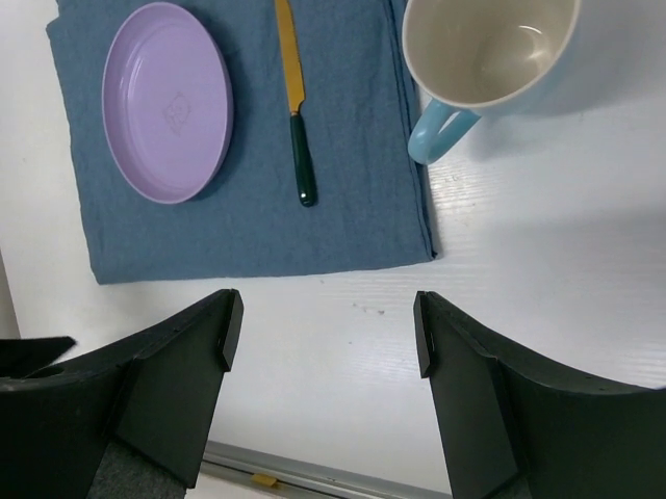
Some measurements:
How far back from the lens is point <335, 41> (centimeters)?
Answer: It's about 33.6 cm away.
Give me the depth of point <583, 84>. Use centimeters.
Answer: About 25.9 cm from the camera.
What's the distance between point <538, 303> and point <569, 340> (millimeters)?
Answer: Close to 33 mm.
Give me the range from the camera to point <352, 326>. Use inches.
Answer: About 14.8 in from the camera.
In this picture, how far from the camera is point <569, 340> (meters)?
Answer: Somewhere near 0.287 m.
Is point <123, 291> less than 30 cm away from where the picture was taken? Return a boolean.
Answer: false
